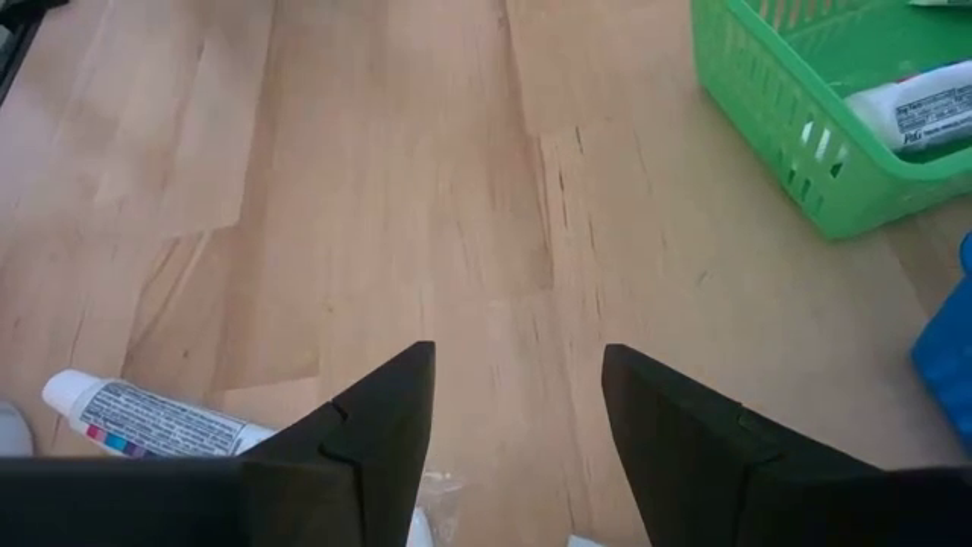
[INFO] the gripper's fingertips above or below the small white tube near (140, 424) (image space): Above.
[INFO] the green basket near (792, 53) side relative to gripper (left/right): Right.
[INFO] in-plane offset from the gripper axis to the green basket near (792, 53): 73 millimeters right, 65 millimeters up.
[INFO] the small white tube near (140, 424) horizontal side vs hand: Left.
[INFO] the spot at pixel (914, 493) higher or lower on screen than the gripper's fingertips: Lower.
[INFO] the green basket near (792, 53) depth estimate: 131 millimeters.
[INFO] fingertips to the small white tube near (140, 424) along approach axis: 48 millimeters.
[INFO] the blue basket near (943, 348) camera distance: 126 millimeters.
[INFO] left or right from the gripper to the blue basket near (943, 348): Right.
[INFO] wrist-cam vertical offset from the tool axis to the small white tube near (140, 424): 55 millimeters down.
